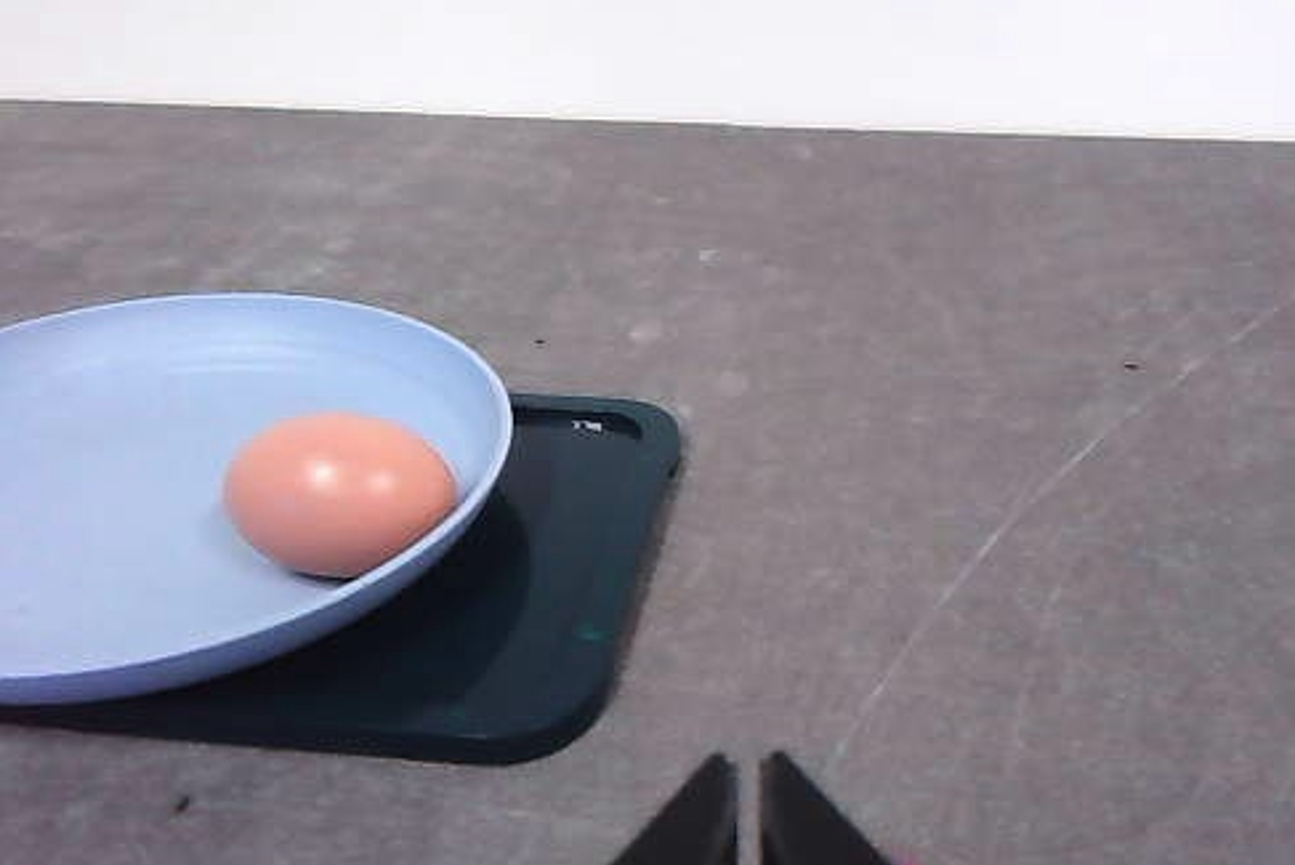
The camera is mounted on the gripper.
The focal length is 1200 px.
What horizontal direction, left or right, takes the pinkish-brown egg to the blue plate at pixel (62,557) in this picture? left
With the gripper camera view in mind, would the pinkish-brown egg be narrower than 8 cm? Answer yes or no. yes
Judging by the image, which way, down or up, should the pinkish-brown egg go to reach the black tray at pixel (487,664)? down
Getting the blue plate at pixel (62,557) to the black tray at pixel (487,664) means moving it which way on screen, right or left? right
